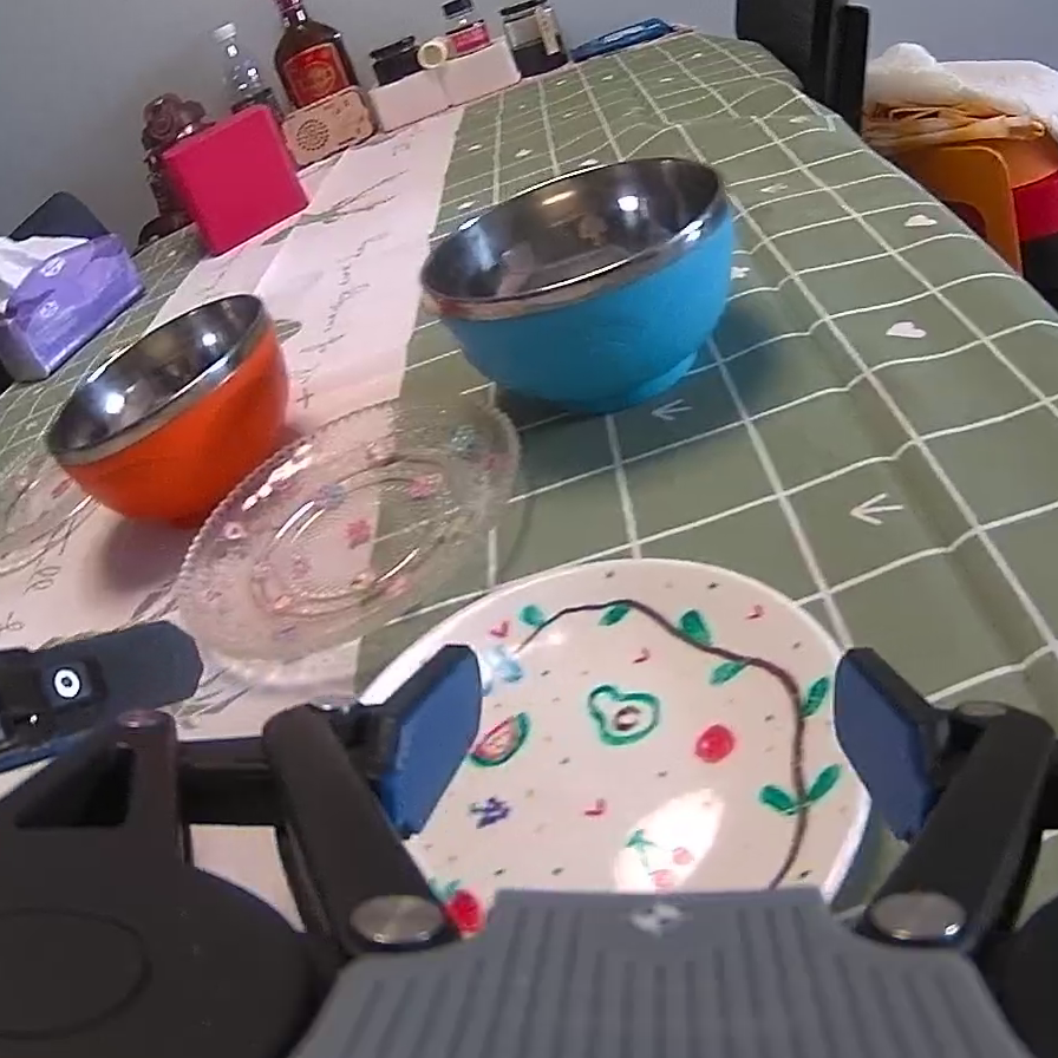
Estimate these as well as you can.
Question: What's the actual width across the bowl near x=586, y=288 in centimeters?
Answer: Approximately 11.0 centimeters.

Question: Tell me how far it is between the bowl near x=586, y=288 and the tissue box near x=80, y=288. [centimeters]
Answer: Approximately 70.4 centimeters.

